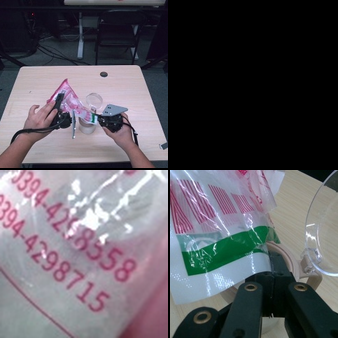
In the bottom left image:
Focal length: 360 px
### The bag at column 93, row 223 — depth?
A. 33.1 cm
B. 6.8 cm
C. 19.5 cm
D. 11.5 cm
B

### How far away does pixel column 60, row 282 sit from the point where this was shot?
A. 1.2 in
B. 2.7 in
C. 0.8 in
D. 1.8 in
B

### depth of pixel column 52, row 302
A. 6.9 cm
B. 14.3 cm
A

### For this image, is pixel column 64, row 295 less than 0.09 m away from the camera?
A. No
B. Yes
B

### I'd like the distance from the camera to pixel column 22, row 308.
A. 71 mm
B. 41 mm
A

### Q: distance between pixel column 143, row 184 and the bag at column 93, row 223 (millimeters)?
11 mm.

